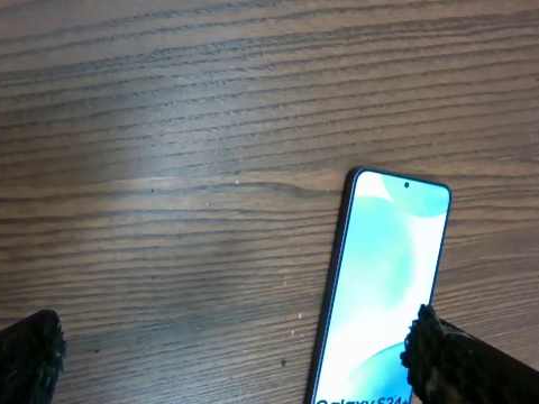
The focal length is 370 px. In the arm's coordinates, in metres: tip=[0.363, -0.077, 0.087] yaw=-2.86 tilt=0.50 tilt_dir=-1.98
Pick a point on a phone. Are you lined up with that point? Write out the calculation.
Phone: at (382, 281)
Where the gripper would land: (178, 254)
Error right in the picture ≈ 0.122 m
Error up in the picture ≈ -0.022 m
Picture right, in the arm's axes = (cos(yaw), sin(yaw)) = (cos(-2.86), sin(-2.86)) = (-0.961, -0.278)
Picture up, in the arm's axes = (-sin(yaw), cos(yaw)) = (0.278, -0.961)
Move = error right × picture right + error up × picture up = 0.122 × (-0.961, -0.278) + (-0.022) × (0.278, -0.961) = (-0.123, -0.013) m
New position = tip + move = (0.363, -0.077) + (-0.123, -0.013) = (0.240, -0.090) m
Length of the move = √((-0.123)² + (-0.013)²) = 0.124 m
Lined up (within 0.02 m)? 0.124 ≥ 0.02, so no
